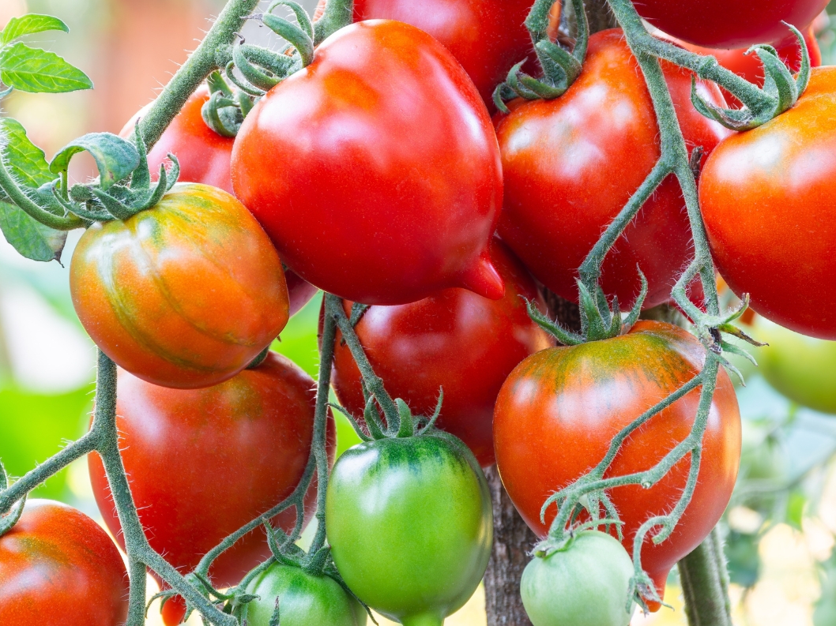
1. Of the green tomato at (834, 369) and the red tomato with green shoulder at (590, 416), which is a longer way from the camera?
green tomato
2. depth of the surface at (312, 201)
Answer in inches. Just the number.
15.3
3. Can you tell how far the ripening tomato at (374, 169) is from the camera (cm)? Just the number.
38.7
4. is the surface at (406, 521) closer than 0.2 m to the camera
No
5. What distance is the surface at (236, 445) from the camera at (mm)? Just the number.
444
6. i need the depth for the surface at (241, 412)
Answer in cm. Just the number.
44.6
